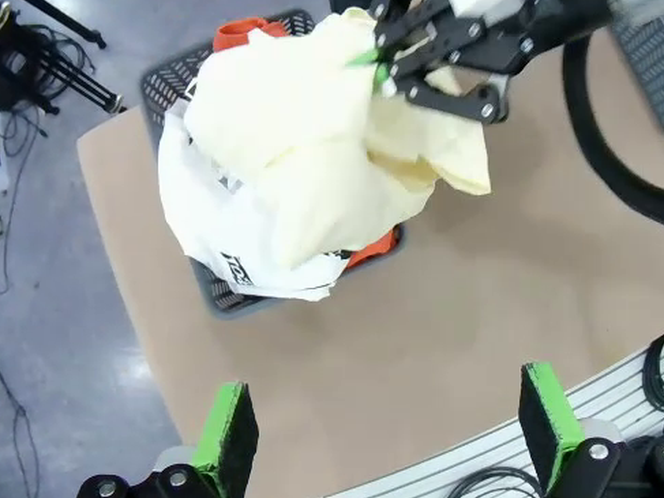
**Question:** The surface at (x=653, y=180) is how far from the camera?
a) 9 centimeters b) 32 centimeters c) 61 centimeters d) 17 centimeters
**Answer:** c

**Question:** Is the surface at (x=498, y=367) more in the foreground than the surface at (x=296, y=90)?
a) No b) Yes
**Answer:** a

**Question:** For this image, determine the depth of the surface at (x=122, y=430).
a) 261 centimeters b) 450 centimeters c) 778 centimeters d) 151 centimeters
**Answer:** d

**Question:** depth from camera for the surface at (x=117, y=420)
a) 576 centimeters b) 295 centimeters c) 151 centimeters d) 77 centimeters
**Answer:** c

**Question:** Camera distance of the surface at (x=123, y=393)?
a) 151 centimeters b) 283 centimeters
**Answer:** a

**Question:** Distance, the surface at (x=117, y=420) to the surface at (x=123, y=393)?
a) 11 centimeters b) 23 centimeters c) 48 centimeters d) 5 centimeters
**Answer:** a

